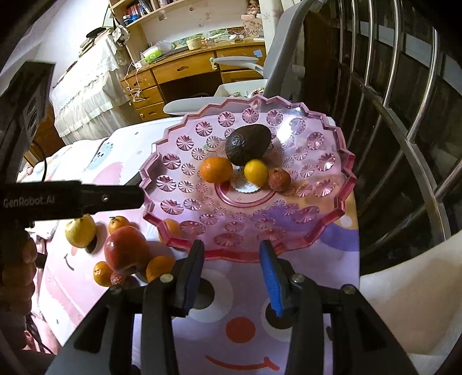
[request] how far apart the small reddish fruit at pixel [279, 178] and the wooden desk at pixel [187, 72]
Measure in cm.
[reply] 113.6 cm
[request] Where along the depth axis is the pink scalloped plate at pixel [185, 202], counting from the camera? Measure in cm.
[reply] 22.4 cm
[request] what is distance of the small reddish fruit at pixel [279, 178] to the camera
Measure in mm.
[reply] 219 mm
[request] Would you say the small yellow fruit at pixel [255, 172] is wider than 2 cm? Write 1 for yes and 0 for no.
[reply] 1
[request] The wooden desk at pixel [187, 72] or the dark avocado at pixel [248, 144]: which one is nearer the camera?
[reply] The dark avocado
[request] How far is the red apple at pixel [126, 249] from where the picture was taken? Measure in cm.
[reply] 17.3 cm
